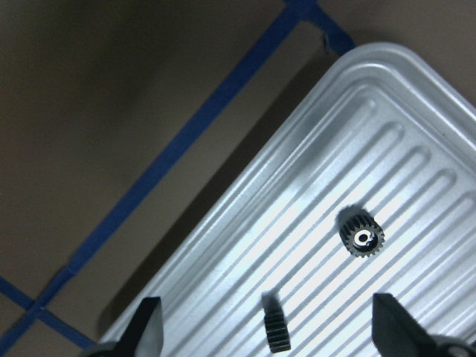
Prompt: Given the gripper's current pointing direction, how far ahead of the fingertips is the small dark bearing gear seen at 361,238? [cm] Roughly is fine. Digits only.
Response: 4

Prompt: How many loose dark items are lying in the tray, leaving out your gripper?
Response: Two

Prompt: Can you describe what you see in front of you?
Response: A pale, ribbed metallic tray with a rounded corner sits on a brownish surface marked with blue strips. In the tray are a small dark ridged round piece and a small dark rectangular piece. Dark, blurry shapes, probably my gripper's fingers, show at the bottom edge.

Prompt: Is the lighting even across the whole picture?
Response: No, the upper left is dimmer

